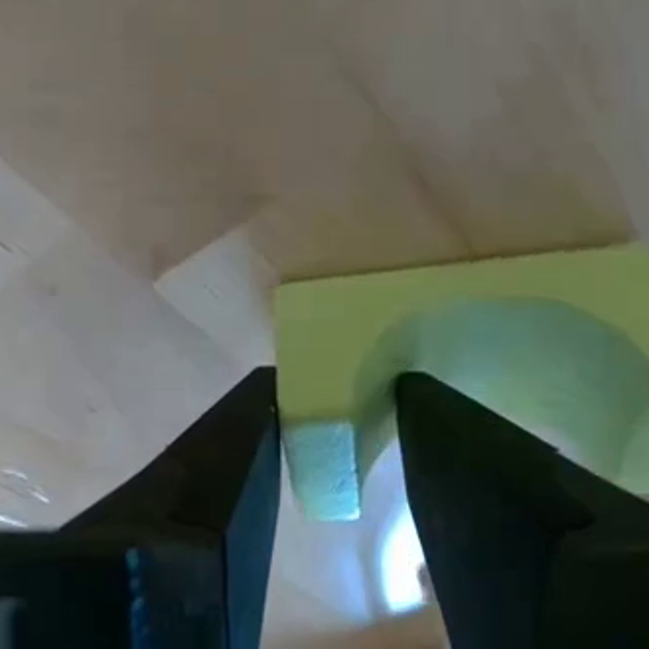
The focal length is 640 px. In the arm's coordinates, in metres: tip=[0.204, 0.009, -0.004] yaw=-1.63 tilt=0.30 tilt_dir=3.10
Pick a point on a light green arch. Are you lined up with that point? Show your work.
Light green arch: pixel (498, 383)
Where the gripper would land: (343, 400)
Error right in the image ~ 0.027 m
Error up in the image ~ 0.003 m
Image right, in the arm's axes = (cos(yaw), sin(yaw)) = (cos(-1.63), sin(-1.63)) = (-0.059, -0.998)
Image up, in the arm's axes = (-sin(yaw), cos(yaw)) = (0.998, -0.059)
Move = error right * image right + error up * image up = 0.027 * (-0.059, -0.998) + 0.003 * (0.998, -0.059) = (0.001, -0.027) m
New position = tip + move = (0.204, 0.009) + (0.001, -0.027) = (0.205, -0.018) m
Distance to move = sqrt(0.001**2 + (-0.027)**2) = 0.027 m
Lined up (within 0.02 m)? 0.027 >= 0.02, so no
